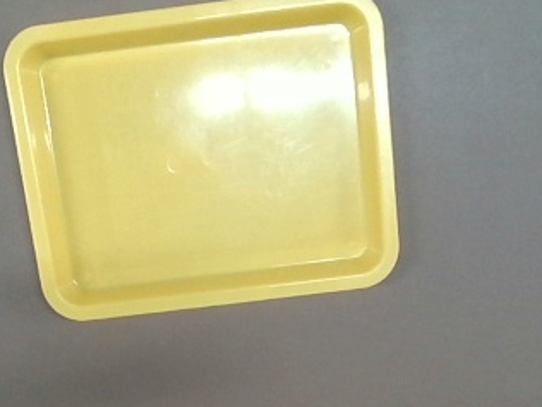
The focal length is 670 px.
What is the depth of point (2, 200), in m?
0.630
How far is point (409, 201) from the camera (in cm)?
62.5
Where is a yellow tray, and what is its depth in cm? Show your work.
Location: (204, 145)
Edge pixels: (22, 176), (390, 132)
Size in pixels = sqrt((390 - 22)^2 + (176 - 132)^2) = 371 px
Physical size ≈ 33.5 cm
Distance from the camera = focal length * physical size / size in pixels = 670 * 33.5 / 371 = 60.5 cm
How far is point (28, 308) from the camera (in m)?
0.650
